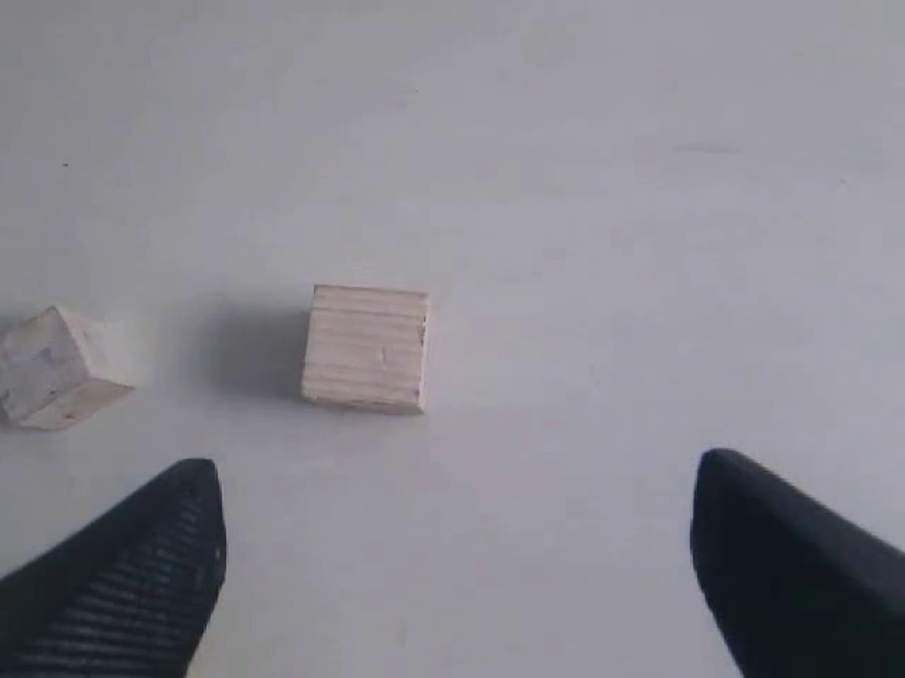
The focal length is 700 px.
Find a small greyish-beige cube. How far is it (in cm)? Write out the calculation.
Position in the image: (365, 331)
Opposite edges: (361, 407), (369, 288)
Span in the image = √((369 − 361)² + (407 − 288)²) = 119 px
Actual span ≈ 5.0 cm
Distance from the camera = focal length × actual span / span in the image = 700 × 5.0 / 119 = 29.4 cm
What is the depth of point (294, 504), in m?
0.098
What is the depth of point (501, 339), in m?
0.340
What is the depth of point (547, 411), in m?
0.331
